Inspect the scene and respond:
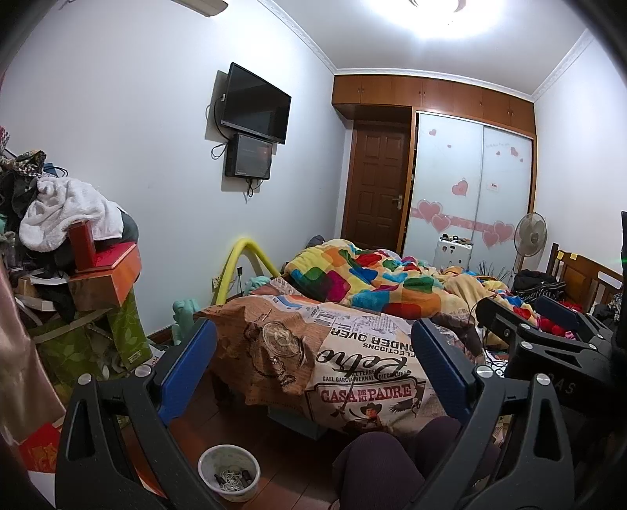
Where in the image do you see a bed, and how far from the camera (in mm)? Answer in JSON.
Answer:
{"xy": [364, 353], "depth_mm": 667}

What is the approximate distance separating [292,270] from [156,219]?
0.780m

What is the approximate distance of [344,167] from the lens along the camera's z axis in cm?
329.9

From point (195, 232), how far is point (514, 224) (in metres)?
3.017

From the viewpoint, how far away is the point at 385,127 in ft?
9.691

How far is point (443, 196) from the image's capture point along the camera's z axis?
7.489 feet

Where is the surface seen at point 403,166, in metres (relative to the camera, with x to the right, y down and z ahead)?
(1.217, -1.173, 2.952)

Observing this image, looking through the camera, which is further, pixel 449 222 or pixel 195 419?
pixel 449 222

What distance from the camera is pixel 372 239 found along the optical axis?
333.5cm

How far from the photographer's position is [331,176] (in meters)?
3.022

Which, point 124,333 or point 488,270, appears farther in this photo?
point 488,270

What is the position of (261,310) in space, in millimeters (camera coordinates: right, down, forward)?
(-177, 194, 789)

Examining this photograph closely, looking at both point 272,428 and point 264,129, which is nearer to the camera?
point 272,428

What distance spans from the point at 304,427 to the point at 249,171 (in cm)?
149.1

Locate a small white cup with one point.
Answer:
(228, 472)

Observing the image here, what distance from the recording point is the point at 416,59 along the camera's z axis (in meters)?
1.787

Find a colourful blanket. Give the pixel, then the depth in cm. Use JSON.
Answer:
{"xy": [376, 283], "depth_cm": 120.3}

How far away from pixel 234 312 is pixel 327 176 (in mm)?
2460

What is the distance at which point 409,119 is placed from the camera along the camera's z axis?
2598 millimetres

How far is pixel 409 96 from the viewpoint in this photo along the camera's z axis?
7.103 feet
